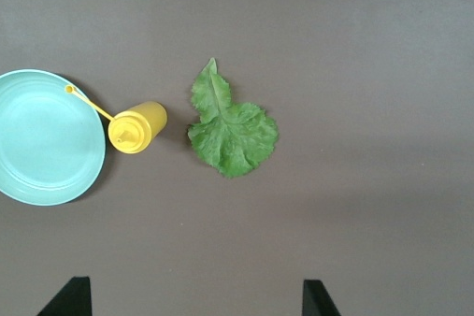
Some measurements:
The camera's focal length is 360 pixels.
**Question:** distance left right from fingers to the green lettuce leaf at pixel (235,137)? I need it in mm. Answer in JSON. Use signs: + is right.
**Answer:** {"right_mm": 31}

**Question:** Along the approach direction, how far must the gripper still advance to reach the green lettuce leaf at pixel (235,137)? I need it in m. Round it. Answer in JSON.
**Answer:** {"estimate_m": 0.37}

